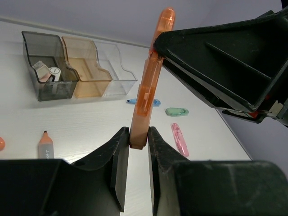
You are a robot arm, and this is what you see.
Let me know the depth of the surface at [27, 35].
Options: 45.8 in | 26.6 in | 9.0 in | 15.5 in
15.5 in
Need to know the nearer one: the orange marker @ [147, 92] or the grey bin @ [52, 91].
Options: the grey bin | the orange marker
the orange marker
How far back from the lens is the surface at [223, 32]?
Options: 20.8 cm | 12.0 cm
12.0 cm
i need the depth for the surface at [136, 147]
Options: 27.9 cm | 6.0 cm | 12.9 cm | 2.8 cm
12.9 cm
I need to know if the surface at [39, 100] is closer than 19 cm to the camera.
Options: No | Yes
No
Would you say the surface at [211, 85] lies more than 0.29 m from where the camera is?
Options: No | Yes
No
